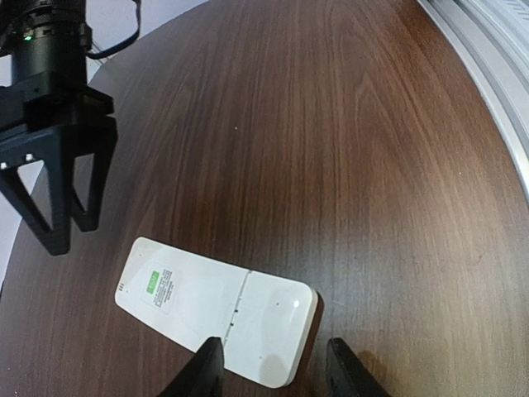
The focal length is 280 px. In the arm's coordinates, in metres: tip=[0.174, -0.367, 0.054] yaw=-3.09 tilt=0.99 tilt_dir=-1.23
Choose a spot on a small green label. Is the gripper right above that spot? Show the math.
Small green label: at (152, 282)
Going straight down, the gripper lands at: (305, 349)
Gap right in the image ≈ -0.103 m
Gap up in the image ≈ 0.038 m
Image right, in the arm's axes = (cos(yaw), sin(yaw)) = (cos(-3.09), sin(-3.09)) = (-0.999, -0.052)
Image up, in the arm's axes = (-sin(yaw), cos(yaw)) = (0.052, -0.999)
Move = gap right * image right + gap up * image up = -0.103 * (-0.999, -0.052) + 0.038 * (0.052, -0.999) = (0.105, -0.033) m
Goal = tip + move = (0.174, -0.367) + (0.105, -0.033) = (0.279, -0.400) m
Length of the move = sqrt(0.105^2 + (-0.033)^2) = 0.110 m
Lined up (within 0.02 m)? 0.110 >= 0.02, so no
